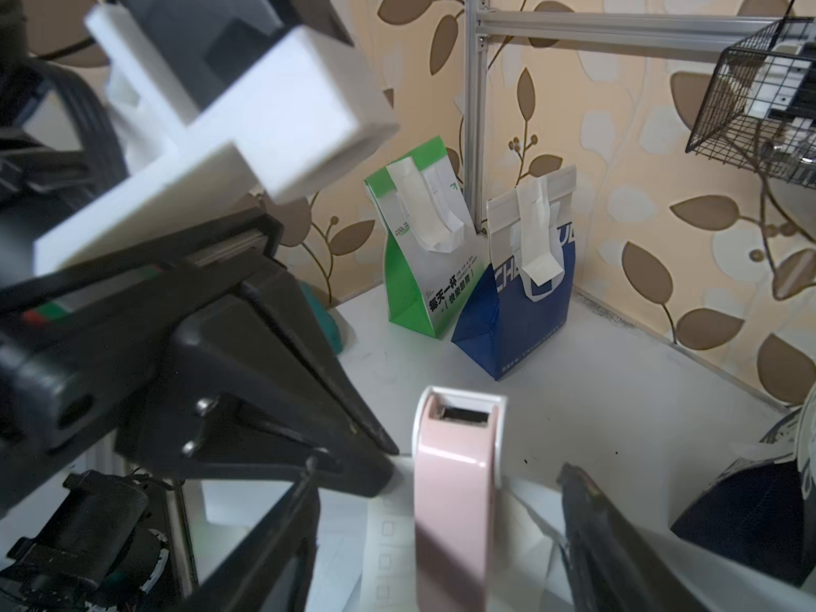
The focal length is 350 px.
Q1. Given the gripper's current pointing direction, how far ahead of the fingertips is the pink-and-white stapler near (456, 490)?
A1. About 5 millimetres.

